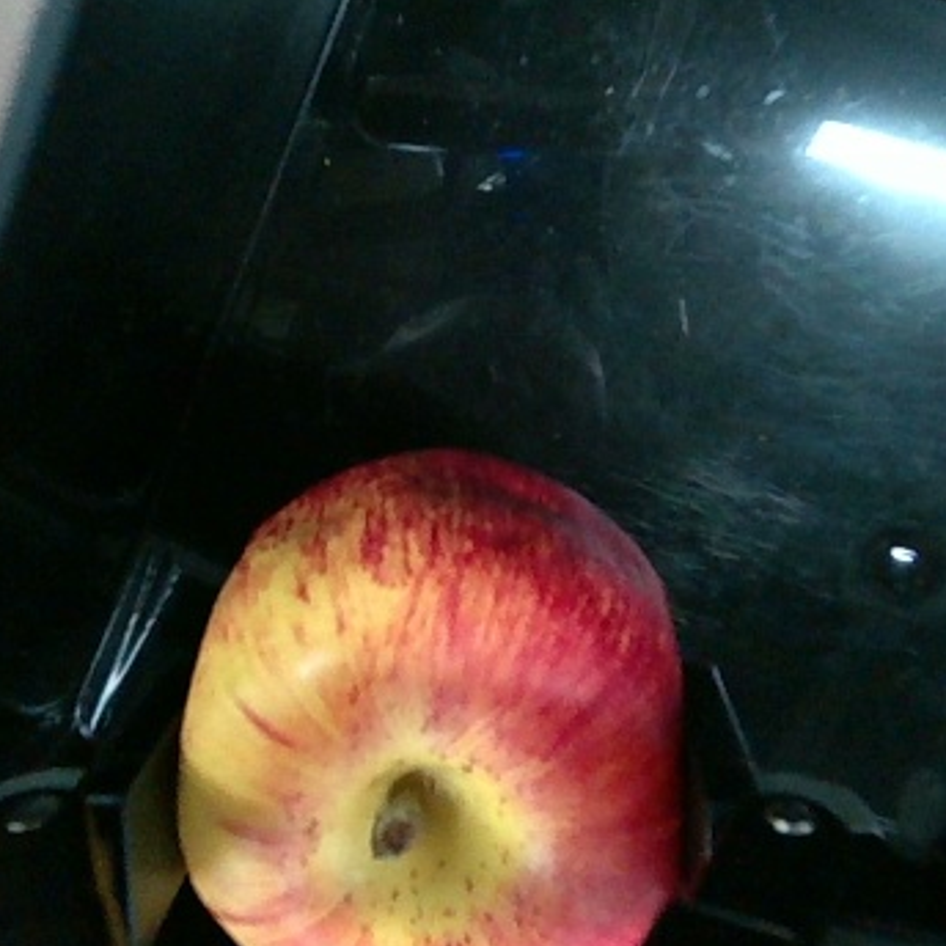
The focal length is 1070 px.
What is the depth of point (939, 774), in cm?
23.2
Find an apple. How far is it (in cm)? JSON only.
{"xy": [433, 724], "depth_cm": 12.6}
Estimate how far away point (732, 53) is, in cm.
20.2
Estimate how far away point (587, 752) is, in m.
0.13
